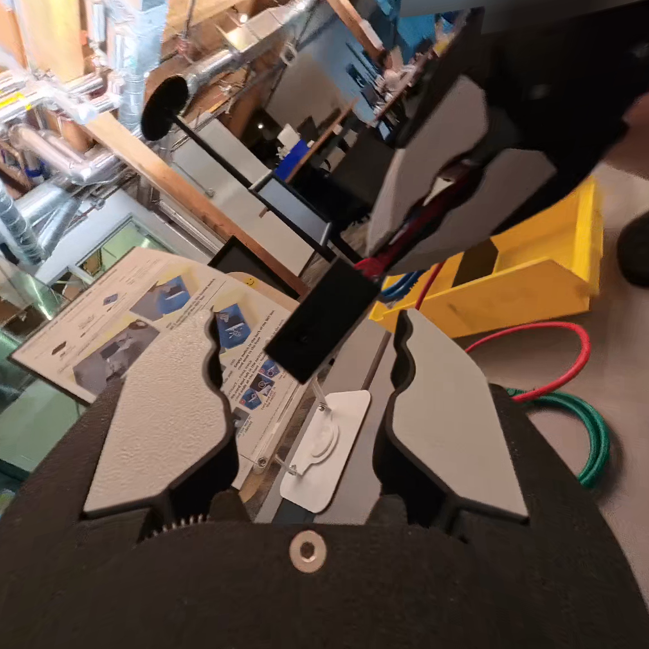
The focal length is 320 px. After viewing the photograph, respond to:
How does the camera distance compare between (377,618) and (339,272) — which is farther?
(339,272)

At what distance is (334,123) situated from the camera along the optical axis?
265.7cm

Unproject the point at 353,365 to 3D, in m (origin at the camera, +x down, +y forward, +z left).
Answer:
(0.094, 0.713, -0.063)

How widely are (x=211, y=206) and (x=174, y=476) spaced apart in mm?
3425

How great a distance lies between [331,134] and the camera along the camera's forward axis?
290.0 centimetres

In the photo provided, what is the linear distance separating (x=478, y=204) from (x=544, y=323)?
0.28 meters

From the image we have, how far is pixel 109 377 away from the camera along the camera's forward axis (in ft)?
1.46

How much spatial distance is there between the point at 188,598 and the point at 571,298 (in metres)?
0.45

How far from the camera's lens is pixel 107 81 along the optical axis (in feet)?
8.78

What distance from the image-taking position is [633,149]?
0.20 m

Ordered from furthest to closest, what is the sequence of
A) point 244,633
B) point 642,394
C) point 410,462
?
point 642,394 → point 410,462 → point 244,633

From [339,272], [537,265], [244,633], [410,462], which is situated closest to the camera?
[244,633]

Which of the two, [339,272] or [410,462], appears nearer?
[410,462]

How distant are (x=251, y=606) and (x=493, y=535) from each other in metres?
0.04

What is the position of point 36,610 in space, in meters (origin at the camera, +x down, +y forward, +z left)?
(0.042, 0.043, 0.042)

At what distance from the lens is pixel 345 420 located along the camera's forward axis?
23.26 inches

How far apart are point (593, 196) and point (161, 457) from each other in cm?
54.7

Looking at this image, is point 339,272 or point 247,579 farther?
point 339,272

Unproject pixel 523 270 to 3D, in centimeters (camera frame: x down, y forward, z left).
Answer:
(-5.9, 35.7, -21.7)

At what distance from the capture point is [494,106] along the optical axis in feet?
0.54

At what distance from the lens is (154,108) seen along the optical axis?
1737mm

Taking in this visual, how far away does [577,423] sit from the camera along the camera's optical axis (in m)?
0.31

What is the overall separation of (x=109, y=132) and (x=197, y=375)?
3632mm
